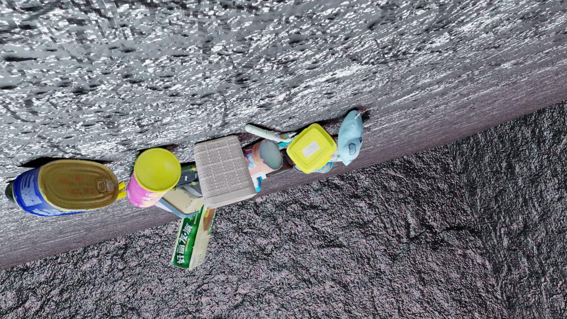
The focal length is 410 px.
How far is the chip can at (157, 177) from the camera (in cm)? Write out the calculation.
Opposite edges: (153, 147), (153, 205)
Physical size across the line of sight ~ 10.3 cm
Size in the image = 205 - 147 = 58 px
Depth = focal length * physical size / size in the image = 410 * 10.3 / 58 = 72.8 cm
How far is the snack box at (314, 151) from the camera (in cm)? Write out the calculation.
Opposite edges: (294, 163), (330, 134)
Physical size across the line of sight ~ 9.5 cm
Size in the image = sqrt((330 - 294)**2 + (163 - 134)**2) = 46 px
Depth = focal length * physical size / size in the image = 410 * 9.5 / 46 = 84.7 cm
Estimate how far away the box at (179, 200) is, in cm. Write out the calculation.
Opposite edges: (156, 206), (201, 193)
Physical size across the line of sight ~ 10.8 cm
Size in the image = sqrt((201 - 156)**2 + (206 - 193)**2) = 47 px
Depth = focal length * physical size / size in the image = 410 * 10.8 / 47 = 94.2 cm
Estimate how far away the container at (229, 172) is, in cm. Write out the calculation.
Opposite edges: (213, 139), (230, 204)
Physical size across the line of sight ~ 11.9 cm
Size in the image = sqrt((230 - 213)**2 + (204 - 139)**2) = 67 px
Depth = focal length * physical size / size in the image = 410 * 11.9 / 67 = 72.8 cm
